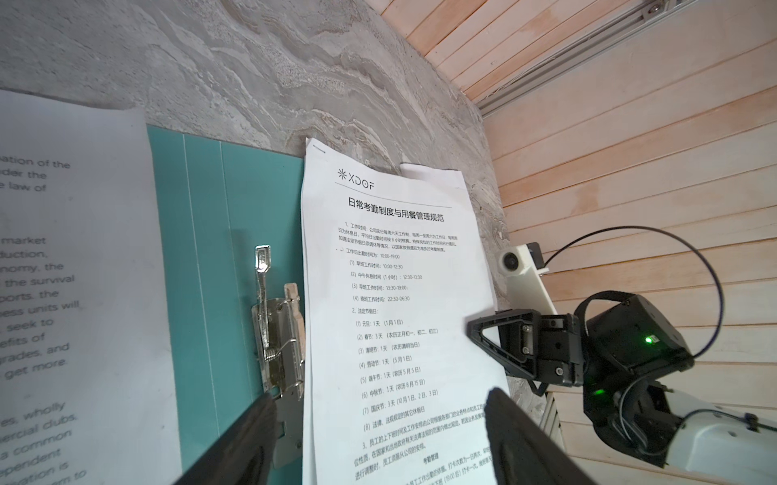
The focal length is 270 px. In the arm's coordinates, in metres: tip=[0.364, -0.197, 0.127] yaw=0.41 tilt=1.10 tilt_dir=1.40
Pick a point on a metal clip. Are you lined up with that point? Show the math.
Metal clip: at (277, 336)
Where the gripper would land if it went straight down: (241, 389)
Error right in the picture ≈ 0.015 m
Error up in the picture ≈ 0.029 m
Picture right, in the arm's axes = (cos(yaw), sin(yaw)) = (cos(0.41), sin(0.41)) = (0.917, 0.399)
Picture up, in the arm's axes = (-sin(yaw), cos(yaw)) = (-0.399, 0.917)
Move = error right * picture right + error up * picture up = 0.015 * (0.917, 0.399) + 0.029 * (-0.399, 0.917) = (0.002, 0.033) m
Goal = tip + move = (0.364, -0.197) + (0.002, 0.033) = (0.366, -0.164) m
Length of the move = sqrt(0.002^2 + 0.033^2) = 0.033 m
Lined up (within 0.02 m)? 0.033 >= 0.02, so no
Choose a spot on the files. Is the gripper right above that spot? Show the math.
Files: at (399, 336)
Where the gripper would land if it went straight down: (241, 389)
Error right in the picture ≈ 0.112 m
Error up in the picture ≈ 0.033 m
Picture right, in the arm's axes = (cos(yaw), sin(yaw)) = (cos(0.41), sin(0.41)) = (0.917, 0.399)
Picture up, in the arm's axes = (-sin(yaw), cos(yaw)) = (-0.399, 0.917)
Move = error right * picture right + error up * picture up = 0.112 * (0.917, 0.399) + 0.033 * (-0.399, 0.917) = (0.090, 0.075) m
Goal = tip + move = (0.364, -0.197) + (0.090, 0.075) = (0.454, -0.122) m
Length of the move = sqrt(0.090^2 + 0.075^2) = 0.117 m
Lined up (within 0.02 m)? 0.117 >= 0.02, so no
